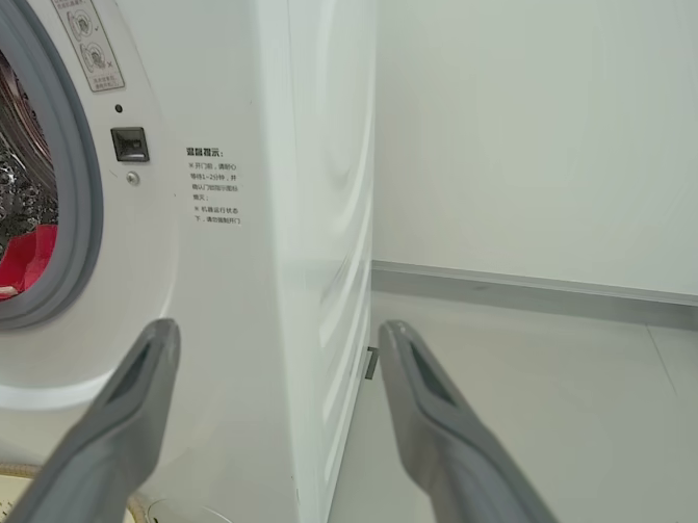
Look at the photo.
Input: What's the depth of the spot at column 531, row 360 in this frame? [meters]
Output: 0.859
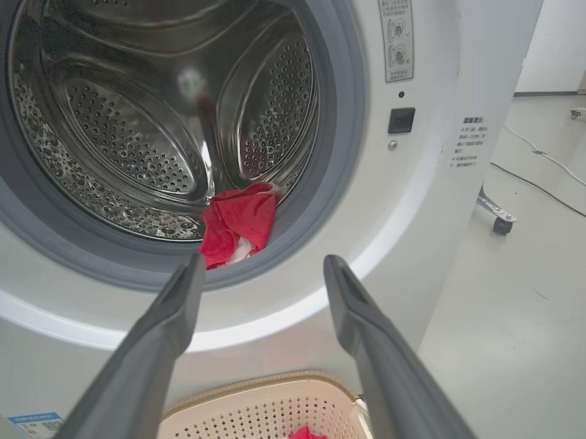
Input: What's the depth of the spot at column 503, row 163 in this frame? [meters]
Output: 1.438
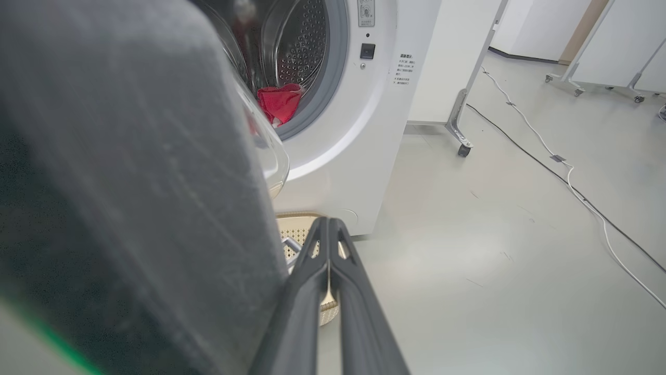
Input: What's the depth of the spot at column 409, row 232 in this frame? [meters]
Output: 0.729
